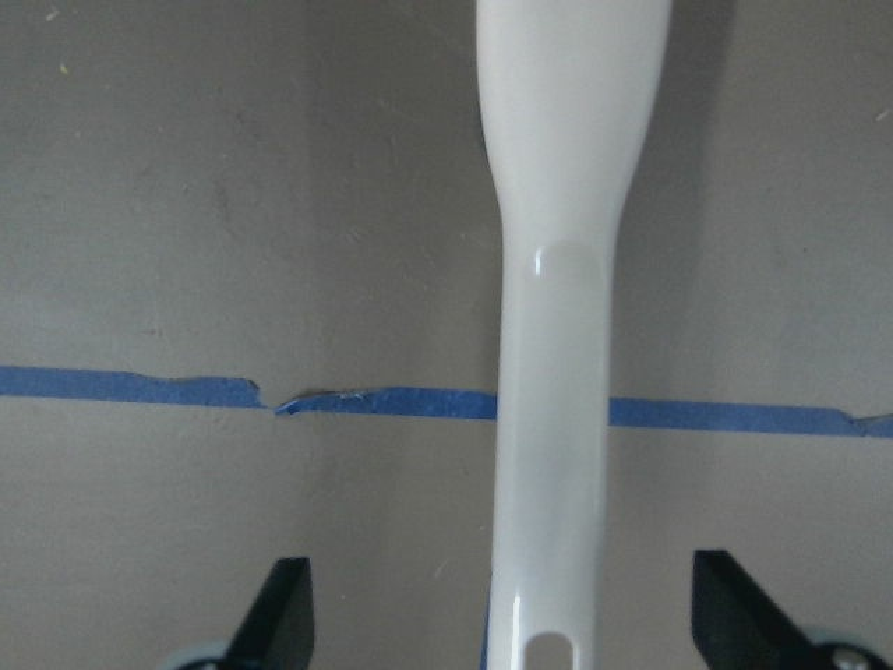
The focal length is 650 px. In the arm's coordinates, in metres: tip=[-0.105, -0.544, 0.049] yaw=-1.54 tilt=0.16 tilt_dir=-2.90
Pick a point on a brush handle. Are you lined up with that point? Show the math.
Brush handle: pixel (568, 69)
Spot straight below the gripper: (497, 570)
Error right in the image ≈ 0.014 m
Error up in the image ≈ 0.115 m
Image right, in the arm's axes = (cos(yaw), sin(yaw)) = (cos(-1.54), sin(-1.54)) = (0.031, -1.000)
Image up, in the arm's axes = (-sin(yaw), cos(yaw)) = (1.000, 0.031)
Move = error right * image right + error up * image up = 0.014 * (0.031, -1.000) + 0.115 * (1.000, 0.031) = (0.115, -0.010) m
New position = tip + move = (-0.105, -0.544) + (0.115, -0.010) = (0.010, -0.554) m
Distance to move = sqrt(0.115^2 + (-0.010)^2) = 0.115 m
Lined up (within 0.02 m)? 0.115 >= 0.02, so no
